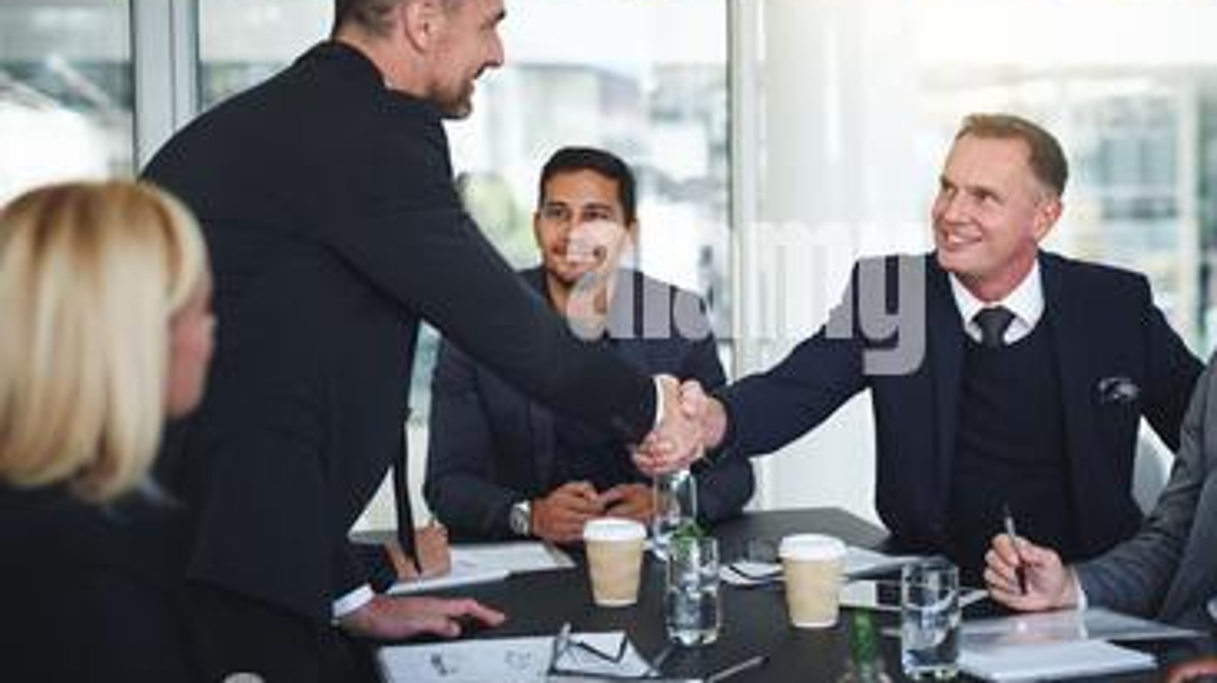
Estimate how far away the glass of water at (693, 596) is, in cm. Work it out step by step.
Endpoints: (693, 531), (693, 648)
Actual size ≈ 15.6 cm
Size in pixels = 648 - 531 = 117 px
Focal length ≈ 1550 px
Distance from the camera = focal length * actual size / size in pixels = 1550 * 15.6 / 117 = 206.7 cm
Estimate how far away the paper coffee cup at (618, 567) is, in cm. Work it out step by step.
Endpoints: (614, 517), (614, 608)
Actual size ≈ 13.4 cm
Size in pixels = 608 - 517 = 91 px
Distance from the camera = focal length * actual size / size in pixels = 1550 * 13.4 / 91 = 228.2 cm
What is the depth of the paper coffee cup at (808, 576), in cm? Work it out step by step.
Endpoints: (812, 533), (812, 629)
Actual size ≈ 13.1 cm
Size in pixels = 629 - 533 = 96 px
Distance from the camera = focal length * actual size / size in pixels = 1550 * 13.1 / 96 = 211.5 cm
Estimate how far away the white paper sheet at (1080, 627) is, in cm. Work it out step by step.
Endpoints: (961, 630), (1196, 632)
Actual size ≈ 31.5 cm
Size in pixels = sqrt((1196 - 961)^2 + (632 - 630)^2) = 235 px
Distance from the camera = focal length * actual size / size in pixels = 1550 * 31.5 / 235 = 207.8 cm
